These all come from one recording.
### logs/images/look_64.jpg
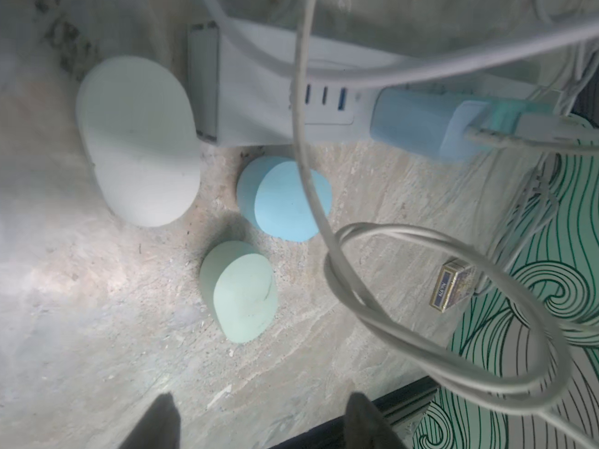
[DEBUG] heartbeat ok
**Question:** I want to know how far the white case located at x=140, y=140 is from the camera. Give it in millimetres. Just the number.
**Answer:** 107

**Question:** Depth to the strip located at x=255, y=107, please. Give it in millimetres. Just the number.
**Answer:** 129

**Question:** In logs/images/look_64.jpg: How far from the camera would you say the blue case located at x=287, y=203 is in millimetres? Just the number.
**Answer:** 168

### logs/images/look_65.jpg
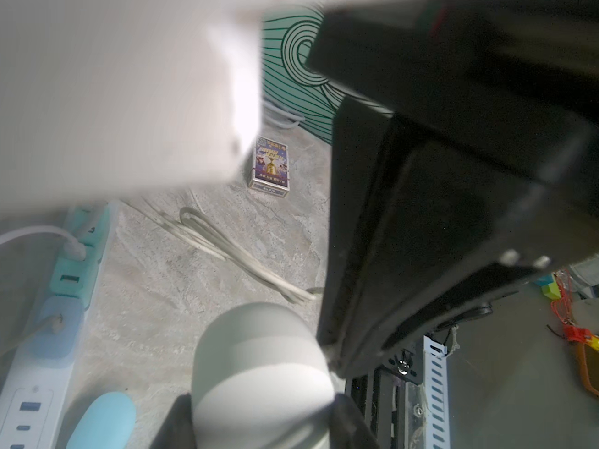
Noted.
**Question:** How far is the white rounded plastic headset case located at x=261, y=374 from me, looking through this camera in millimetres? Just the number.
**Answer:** 72

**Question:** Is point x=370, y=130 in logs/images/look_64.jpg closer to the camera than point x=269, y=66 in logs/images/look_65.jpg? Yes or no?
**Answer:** yes

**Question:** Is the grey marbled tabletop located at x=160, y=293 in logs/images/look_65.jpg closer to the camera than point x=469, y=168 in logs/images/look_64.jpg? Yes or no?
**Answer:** yes

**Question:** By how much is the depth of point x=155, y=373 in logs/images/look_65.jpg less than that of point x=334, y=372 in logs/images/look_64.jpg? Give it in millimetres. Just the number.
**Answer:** 52

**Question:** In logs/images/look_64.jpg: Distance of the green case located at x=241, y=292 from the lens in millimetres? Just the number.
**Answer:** 167

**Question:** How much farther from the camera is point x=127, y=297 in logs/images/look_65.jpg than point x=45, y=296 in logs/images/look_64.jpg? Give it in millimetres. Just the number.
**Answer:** 173

